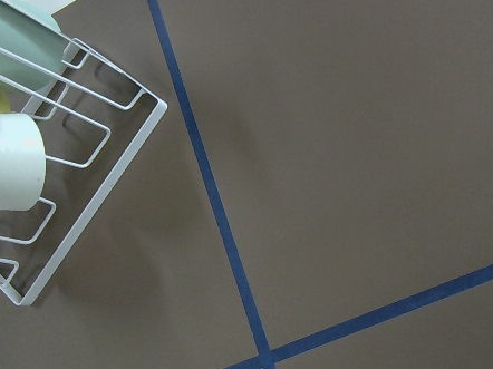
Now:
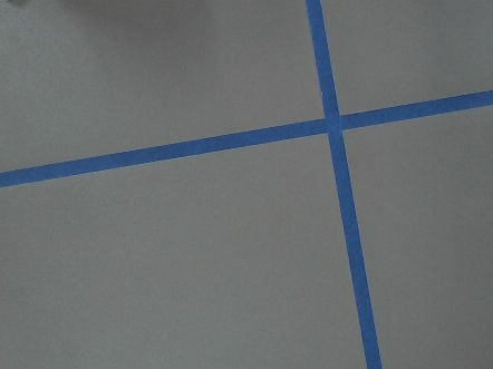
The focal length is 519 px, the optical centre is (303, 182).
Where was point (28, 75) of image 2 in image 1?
[46, 358]
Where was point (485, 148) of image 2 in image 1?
[401, 359]
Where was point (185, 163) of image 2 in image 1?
out of view
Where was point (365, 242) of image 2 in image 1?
out of view
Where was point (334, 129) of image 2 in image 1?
[267, 364]
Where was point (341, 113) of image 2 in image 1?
[271, 347]
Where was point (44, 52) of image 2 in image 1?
[55, 339]
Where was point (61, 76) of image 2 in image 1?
[67, 355]
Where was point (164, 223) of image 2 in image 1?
out of view
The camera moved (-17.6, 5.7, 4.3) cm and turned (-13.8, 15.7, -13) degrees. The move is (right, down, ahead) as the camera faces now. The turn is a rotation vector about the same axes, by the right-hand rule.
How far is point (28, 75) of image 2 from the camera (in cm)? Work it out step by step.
In image 1: (46, 358)
Lens distortion: small
Without the rotation = (46, 358) rotated by (13.8, -15.7, 13) degrees = (-174, 160)
Shift in x = -174 − 28 = -202 px
Pixels from centre = -174 − 303 = -477 px
Depth = (focal length × move right − pixels from centre × move ahead) / shift = (519 × (-17.6) − (-477) × 4.3) / (-202) = (-9134.4 − (-2051.1)) / (-202) = -7083.3 / (-202) = 35.1 cm
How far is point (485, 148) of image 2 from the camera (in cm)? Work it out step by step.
In image 1: (401, 359)
Lens distortion: small
Without the rotation = (401, 359) rotated by (13.8, -15.7, 13) degrees = (231, 228)
Shift in x = 231 − 485 = -254 px
Pixels from centre = 231 − 303 = -72 px
Depth = (focal length × move right − pixels from centre × move ahead) / shift = (519 × (-17.6) − (-72) × 4.3) / (-254) = (-9134.4 − (-309.6)) / (-254) = -8824.8 / (-254) = 34.7 cm
